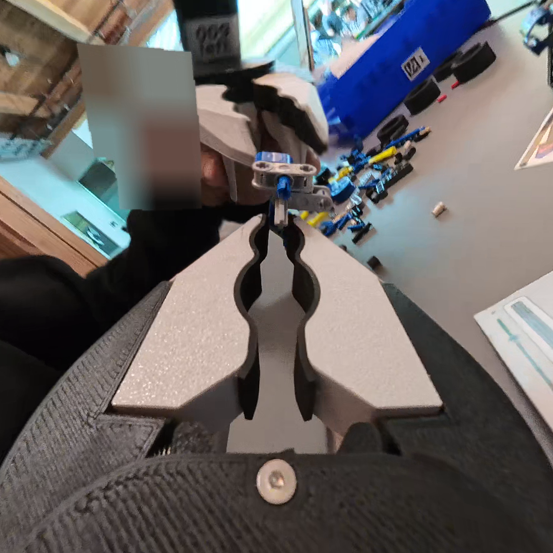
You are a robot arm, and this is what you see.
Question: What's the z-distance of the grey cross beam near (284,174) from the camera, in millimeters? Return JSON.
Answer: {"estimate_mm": 118}

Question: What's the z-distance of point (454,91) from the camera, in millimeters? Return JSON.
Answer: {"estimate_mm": 390}

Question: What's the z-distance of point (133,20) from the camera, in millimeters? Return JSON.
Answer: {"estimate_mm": 4127}

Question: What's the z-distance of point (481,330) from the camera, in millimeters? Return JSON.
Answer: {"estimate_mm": 151}

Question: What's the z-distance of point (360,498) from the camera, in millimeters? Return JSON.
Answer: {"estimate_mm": 51}

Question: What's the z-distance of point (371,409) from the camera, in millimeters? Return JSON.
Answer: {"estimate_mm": 66}

